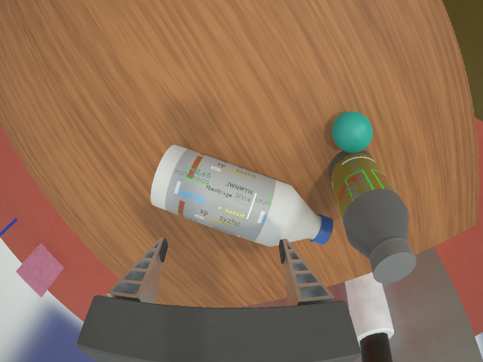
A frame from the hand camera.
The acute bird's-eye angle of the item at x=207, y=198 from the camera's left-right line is 17°.
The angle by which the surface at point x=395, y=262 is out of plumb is 90°.
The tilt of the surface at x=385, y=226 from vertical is 26°.
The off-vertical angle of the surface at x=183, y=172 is 40°.
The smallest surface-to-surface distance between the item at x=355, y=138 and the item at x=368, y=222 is 0.5 cm.
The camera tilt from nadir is 31°.
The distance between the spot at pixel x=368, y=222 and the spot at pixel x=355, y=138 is 7.5 cm.
